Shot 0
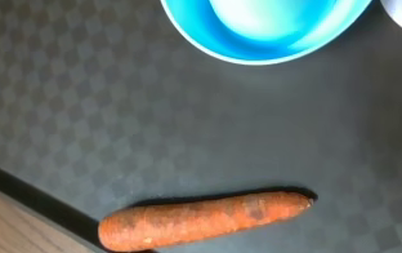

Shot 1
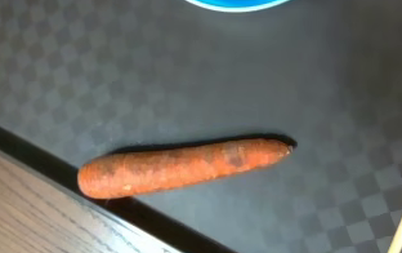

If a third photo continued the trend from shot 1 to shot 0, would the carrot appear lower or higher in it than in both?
lower
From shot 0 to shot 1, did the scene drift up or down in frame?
up
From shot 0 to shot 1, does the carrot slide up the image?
yes
